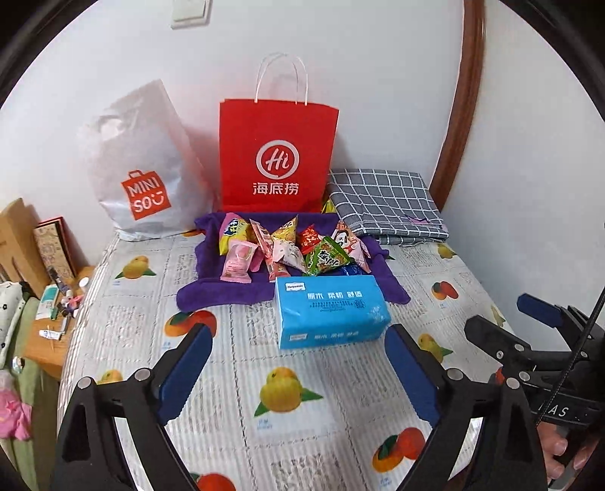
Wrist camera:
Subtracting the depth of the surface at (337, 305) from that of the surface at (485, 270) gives 0.26 m.
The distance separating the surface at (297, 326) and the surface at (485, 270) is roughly 0.65 m.
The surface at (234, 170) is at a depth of 0.41 m.
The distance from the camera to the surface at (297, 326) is 0.27 m.
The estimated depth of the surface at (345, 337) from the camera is 0.30 m.
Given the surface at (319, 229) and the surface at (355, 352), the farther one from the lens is the surface at (319, 229).
